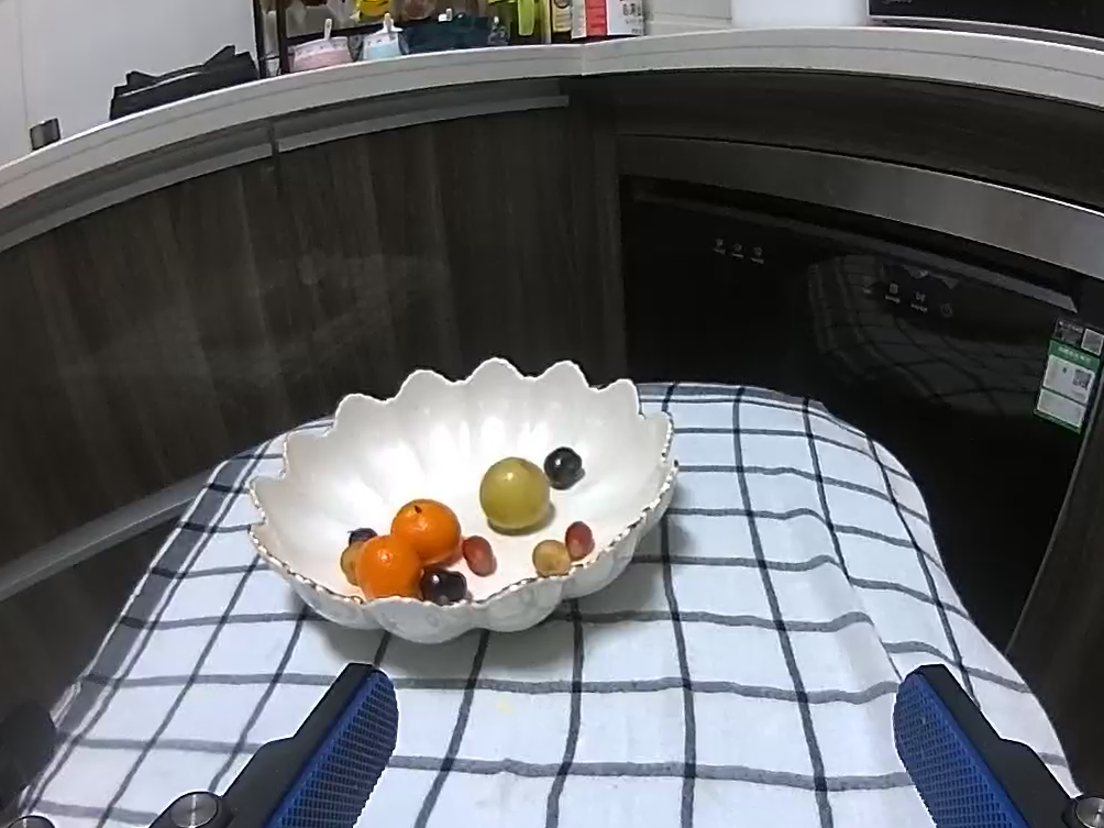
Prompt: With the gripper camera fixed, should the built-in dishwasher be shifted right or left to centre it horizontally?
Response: Left

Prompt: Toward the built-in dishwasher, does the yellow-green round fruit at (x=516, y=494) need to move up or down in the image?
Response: Up

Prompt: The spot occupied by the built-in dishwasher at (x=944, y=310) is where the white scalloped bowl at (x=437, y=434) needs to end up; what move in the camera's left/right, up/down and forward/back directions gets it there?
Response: 42.1 cm to the right / 10.7 cm up / 0.1 cm back

